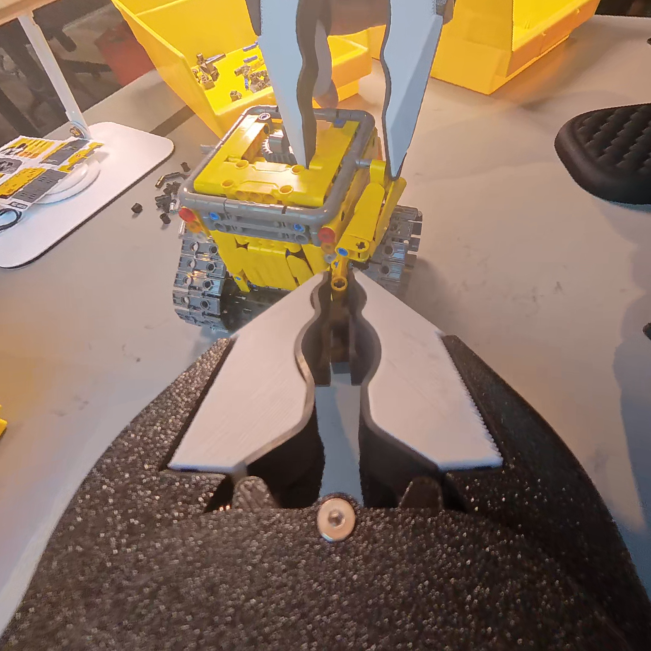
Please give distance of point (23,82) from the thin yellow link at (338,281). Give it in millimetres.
around 2927 millimetres
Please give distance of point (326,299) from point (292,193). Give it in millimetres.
around 67 millimetres
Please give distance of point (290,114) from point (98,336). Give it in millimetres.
around 235 millimetres
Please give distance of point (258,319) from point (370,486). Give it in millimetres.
around 140 millimetres
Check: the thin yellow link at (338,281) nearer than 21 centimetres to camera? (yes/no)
yes
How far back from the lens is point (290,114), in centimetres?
around 15.9 centimetres
